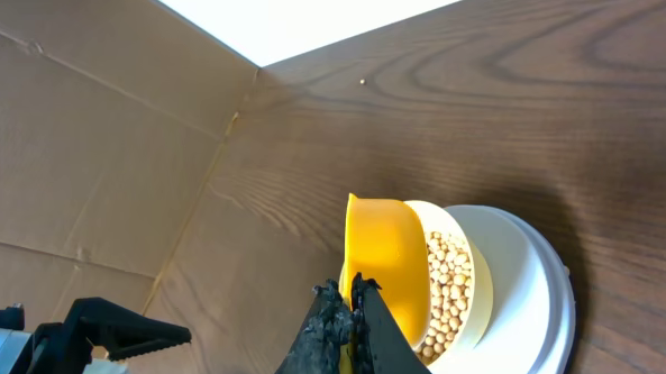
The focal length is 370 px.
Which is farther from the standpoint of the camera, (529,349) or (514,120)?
(514,120)

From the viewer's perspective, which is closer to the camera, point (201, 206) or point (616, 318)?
point (616, 318)

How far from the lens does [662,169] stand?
230mm

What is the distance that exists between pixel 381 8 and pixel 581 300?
458 millimetres

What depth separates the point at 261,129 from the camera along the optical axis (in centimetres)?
78.1

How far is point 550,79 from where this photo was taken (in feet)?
1.031

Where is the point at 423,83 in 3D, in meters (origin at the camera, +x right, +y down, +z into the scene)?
(0.110, -0.125, 0.440)

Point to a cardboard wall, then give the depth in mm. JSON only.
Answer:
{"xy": [105, 153], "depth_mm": 798}

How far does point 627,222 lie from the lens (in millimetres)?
233

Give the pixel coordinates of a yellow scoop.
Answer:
[381, 263]

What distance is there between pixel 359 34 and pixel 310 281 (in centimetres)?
41.8

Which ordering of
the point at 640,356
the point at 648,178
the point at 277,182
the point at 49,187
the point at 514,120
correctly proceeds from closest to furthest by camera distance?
the point at 640,356
the point at 648,178
the point at 514,120
the point at 277,182
the point at 49,187

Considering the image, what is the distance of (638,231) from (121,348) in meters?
0.380

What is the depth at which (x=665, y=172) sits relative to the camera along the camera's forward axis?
0.749ft

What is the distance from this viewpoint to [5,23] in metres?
0.684

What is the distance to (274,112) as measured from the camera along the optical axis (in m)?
0.763

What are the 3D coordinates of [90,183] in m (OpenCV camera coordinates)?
(-0.528, -0.007, 0.792)

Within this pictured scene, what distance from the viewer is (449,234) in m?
0.241

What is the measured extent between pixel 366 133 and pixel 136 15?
2.104 ft
